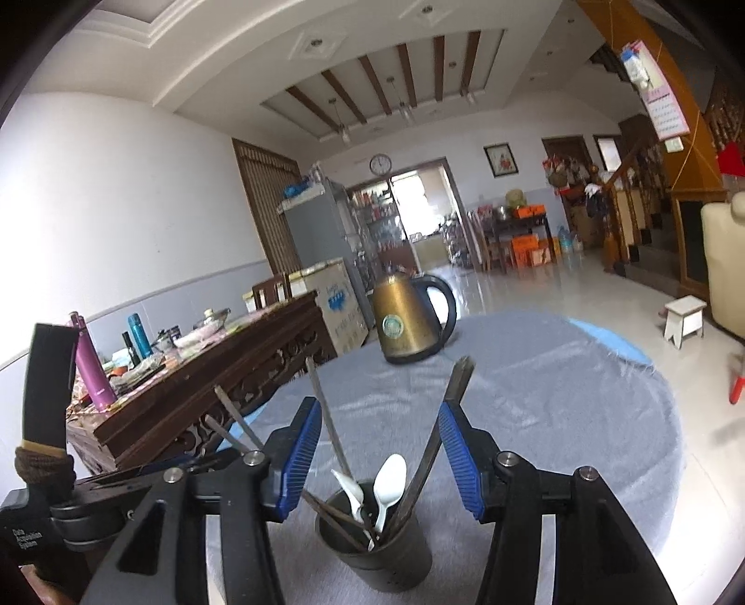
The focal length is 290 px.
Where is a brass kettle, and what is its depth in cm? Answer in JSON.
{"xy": [409, 330], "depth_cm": 63.3}
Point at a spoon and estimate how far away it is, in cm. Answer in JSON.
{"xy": [389, 486], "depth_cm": 19.0}
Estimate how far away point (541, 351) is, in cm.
49.1
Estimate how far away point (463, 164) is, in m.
3.90
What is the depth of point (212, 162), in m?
1.90
